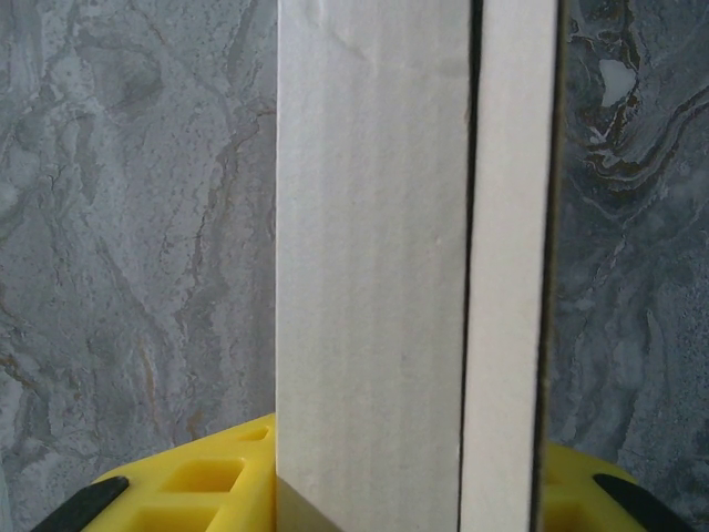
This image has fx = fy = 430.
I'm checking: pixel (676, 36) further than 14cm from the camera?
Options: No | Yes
Yes
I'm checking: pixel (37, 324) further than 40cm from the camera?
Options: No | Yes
No
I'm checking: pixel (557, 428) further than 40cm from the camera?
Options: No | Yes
No
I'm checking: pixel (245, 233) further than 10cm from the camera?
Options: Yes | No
Yes
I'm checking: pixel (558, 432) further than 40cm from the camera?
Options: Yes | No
No
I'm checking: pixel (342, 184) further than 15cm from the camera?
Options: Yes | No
No
